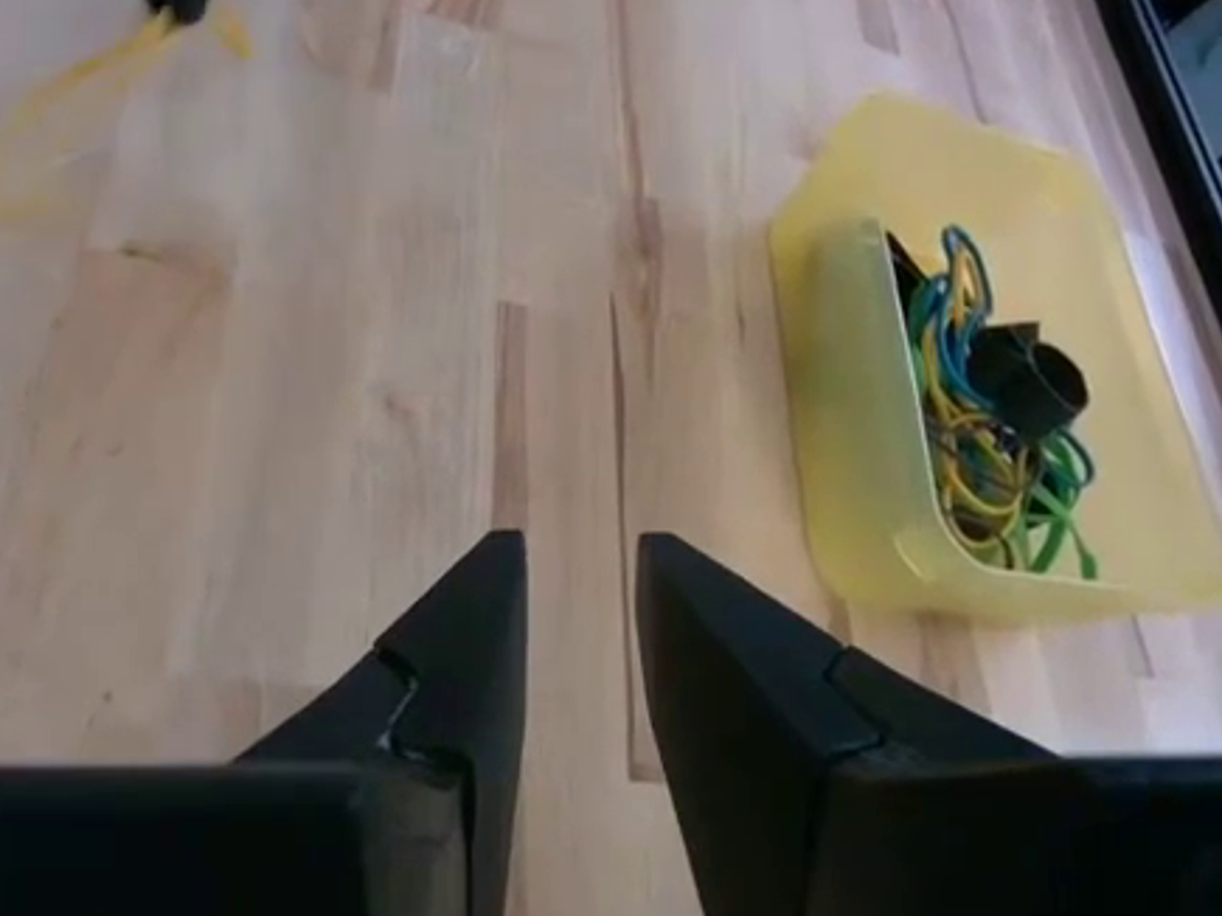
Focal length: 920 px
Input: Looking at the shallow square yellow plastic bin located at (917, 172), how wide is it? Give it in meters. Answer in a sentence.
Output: Width-wise, the shallow square yellow plastic bin located at (917, 172) comes in at 0.14 m.
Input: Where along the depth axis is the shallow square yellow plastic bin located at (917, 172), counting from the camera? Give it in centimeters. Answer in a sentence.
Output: Relative to the camera, the shallow square yellow plastic bin located at (917, 172) sits at a depth of 36 cm.
